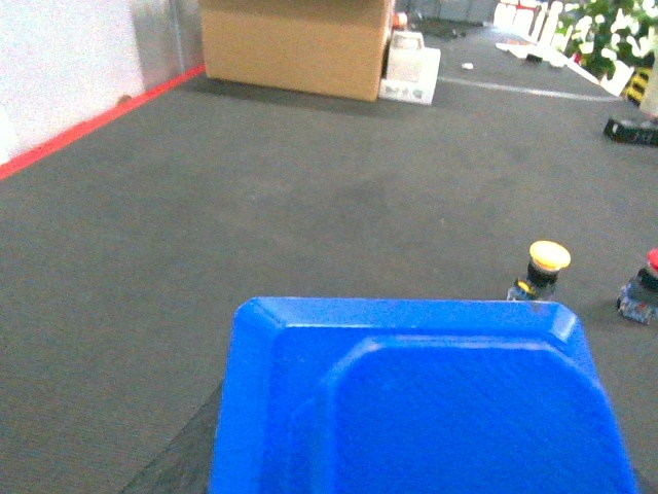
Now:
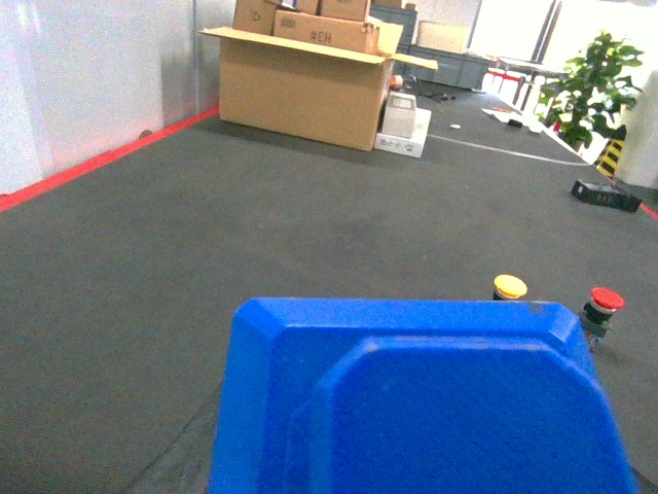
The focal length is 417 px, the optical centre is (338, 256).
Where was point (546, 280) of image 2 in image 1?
[586, 240]
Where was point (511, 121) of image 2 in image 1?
[529, 56]
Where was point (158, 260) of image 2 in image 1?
[137, 248]
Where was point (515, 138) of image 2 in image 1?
[535, 75]
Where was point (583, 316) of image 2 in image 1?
[636, 285]
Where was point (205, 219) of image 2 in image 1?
[190, 194]
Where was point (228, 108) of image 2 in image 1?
[214, 64]
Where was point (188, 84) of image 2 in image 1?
[168, 40]
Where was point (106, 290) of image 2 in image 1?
[76, 289]
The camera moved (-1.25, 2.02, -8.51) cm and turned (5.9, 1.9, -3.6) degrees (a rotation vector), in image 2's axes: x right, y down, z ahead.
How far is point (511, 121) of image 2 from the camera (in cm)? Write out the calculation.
Same point in image 1: (529, 56)
Lens distortion: small
Without the rotation = (529, 56) rotated by (-5.9, -1.9, 3.6) degrees = (515, 120)
Parallax in x = 515 - 511 = 4 px, too small to triangulate
Estimated depth ≈ 197.2 cm
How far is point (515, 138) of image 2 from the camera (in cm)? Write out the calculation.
Same point in image 1: (535, 75)
Lens distortion: small
Without the rotation = (535, 75) rotated by (-5.9, -1.9, 3.6) degrees = (521, 138)
Parallax in x = 521 - 515 = 6 px, too small to triangulate
Estimated depth ≈ 173.1 cm
